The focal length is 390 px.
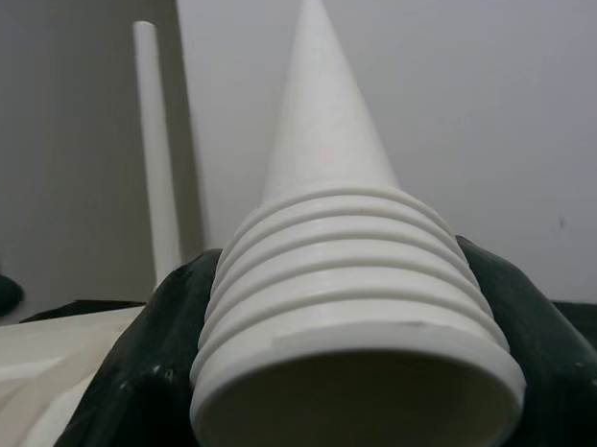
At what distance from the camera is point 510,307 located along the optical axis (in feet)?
0.21

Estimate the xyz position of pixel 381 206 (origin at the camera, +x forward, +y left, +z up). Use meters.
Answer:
(0.059, -0.013, 0.003)

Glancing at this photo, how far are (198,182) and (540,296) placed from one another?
503 millimetres

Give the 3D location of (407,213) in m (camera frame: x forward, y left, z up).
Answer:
(0.060, -0.017, 0.002)

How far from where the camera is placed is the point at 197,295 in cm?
6.8

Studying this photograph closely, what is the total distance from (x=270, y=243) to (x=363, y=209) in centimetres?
1.5

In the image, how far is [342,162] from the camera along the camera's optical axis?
6.8 cm

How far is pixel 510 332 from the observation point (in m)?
0.06

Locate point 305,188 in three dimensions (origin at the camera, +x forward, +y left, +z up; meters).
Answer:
(0.062, -0.001, 0.006)

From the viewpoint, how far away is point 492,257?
0.238 feet

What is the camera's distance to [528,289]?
0.07m

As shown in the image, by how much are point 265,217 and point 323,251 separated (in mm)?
14

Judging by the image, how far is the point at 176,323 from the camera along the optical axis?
63 millimetres

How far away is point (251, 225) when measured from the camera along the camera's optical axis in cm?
6.5

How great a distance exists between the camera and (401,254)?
0.06m

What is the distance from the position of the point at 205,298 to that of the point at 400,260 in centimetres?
3.5
